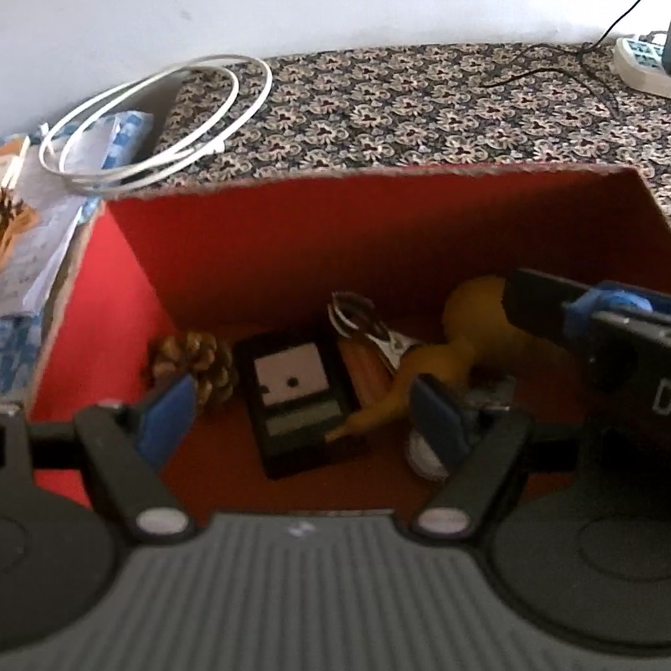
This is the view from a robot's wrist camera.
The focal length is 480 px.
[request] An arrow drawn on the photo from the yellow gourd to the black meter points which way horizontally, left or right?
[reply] left
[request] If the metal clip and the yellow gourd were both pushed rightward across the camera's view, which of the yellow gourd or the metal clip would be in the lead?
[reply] the yellow gourd
